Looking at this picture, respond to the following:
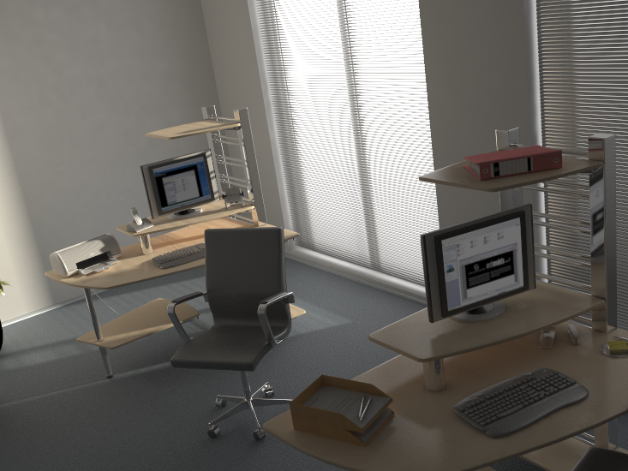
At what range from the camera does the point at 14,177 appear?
6.19 meters

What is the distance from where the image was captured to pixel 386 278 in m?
5.95

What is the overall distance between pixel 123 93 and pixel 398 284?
2.91m

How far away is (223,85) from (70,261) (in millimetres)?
2684

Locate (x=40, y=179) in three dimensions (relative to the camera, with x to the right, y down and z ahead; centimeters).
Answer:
(-227, -46, 631)

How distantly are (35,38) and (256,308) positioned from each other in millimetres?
3289

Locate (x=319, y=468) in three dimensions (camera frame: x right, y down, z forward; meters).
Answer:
(0.03, 1.18, 3.80)

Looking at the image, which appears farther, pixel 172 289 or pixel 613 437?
pixel 172 289

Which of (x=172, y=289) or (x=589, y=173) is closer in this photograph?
(x=589, y=173)

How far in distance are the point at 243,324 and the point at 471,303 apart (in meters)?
1.67

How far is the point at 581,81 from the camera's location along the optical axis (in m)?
4.02

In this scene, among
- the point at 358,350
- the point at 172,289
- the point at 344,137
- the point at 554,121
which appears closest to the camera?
the point at 554,121

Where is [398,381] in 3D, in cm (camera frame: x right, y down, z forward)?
(34, 59, 305)

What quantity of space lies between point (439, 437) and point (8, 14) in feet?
16.4

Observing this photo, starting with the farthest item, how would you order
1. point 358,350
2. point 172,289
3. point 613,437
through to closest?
1. point 172,289
2. point 358,350
3. point 613,437

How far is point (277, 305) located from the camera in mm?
4250

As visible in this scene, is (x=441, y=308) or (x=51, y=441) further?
(x=51, y=441)

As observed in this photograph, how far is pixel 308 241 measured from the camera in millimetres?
6727

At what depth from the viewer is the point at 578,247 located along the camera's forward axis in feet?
14.2

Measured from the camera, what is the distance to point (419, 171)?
17.3 ft

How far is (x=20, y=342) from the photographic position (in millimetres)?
5927

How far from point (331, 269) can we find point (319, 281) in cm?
20

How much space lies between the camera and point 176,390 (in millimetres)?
4803
